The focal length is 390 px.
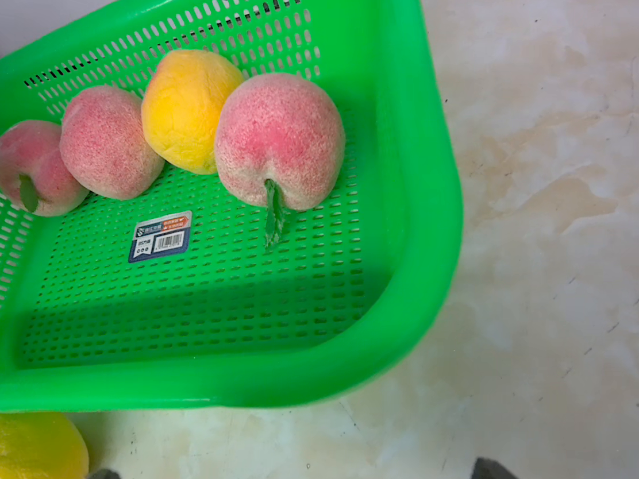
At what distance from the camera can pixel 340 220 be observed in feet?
0.842

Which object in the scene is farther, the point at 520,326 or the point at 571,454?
the point at 520,326

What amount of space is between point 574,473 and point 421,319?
114mm

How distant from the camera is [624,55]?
253mm

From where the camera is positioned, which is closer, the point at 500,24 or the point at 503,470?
the point at 503,470

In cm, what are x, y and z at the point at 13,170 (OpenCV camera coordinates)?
(-24.8, -5.1, 30.2)

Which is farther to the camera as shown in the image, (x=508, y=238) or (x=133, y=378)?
(x=508, y=238)

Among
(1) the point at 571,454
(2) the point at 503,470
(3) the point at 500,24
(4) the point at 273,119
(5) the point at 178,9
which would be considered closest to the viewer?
(2) the point at 503,470

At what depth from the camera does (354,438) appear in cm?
19.6

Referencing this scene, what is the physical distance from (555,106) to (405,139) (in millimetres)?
158

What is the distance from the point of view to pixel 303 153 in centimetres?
22.3

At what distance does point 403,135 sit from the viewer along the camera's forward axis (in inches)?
5.85

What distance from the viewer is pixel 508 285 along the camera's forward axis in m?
0.209

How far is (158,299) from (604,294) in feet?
0.875

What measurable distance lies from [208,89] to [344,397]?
0.197 meters

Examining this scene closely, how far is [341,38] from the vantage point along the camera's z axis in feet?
0.901

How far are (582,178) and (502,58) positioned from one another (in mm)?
103

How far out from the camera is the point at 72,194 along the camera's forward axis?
1.048ft

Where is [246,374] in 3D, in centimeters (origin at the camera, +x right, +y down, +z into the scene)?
(-2.6, 4.4, 13.1)

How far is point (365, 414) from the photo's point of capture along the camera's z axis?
0.653 feet

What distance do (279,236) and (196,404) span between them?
13.9 centimetres

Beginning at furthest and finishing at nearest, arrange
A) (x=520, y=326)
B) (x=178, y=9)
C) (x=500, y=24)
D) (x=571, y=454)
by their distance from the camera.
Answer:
(x=500, y=24) → (x=178, y=9) → (x=520, y=326) → (x=571, y=454)

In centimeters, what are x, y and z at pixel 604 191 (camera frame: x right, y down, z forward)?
(15.0, -2.3, 21.7)
